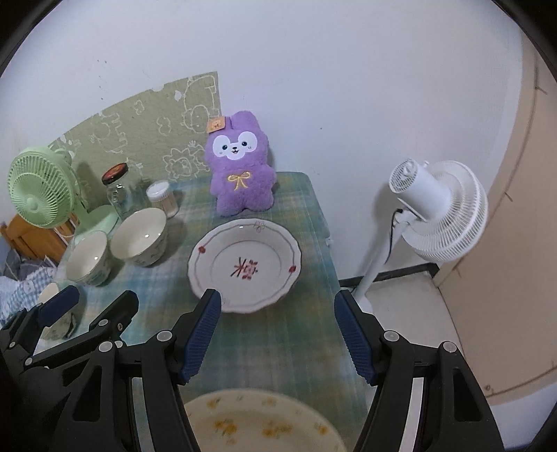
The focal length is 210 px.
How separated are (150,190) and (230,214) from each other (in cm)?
19.4

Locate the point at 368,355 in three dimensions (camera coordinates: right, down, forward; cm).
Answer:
(3.5, 4.5, 6.9)

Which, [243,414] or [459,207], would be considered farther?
[459,207]

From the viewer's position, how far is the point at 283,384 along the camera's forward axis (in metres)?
0.22

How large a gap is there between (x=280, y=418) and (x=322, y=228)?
1.054 feet

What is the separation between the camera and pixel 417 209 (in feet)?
1.44

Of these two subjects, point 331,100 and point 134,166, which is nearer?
point 331,100

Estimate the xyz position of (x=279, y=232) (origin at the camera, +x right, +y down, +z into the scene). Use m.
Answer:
(0.004, -0.009, 0.356)

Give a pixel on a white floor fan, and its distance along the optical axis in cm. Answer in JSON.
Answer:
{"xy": [439, 212], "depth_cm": 41.1}

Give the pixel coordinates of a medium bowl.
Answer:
[89,259]

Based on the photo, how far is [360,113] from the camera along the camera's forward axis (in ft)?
1.42

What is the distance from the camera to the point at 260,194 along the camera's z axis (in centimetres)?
41.4

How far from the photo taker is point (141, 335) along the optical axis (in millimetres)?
265

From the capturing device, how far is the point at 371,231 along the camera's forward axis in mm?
760

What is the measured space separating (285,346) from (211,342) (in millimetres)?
102

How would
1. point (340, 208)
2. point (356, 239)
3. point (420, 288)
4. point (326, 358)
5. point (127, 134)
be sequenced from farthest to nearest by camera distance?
point (420, 288) → point (356, 239) → point (340, 208) → point (127, 134) → point (326, 358)

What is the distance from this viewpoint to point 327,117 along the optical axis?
44.2 cm

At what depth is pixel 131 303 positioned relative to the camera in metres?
0.12

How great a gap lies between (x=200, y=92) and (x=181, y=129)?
0.336ft

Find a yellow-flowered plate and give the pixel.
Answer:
[261,422]

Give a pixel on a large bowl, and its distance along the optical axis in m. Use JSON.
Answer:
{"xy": [139, 238], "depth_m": 0.361}
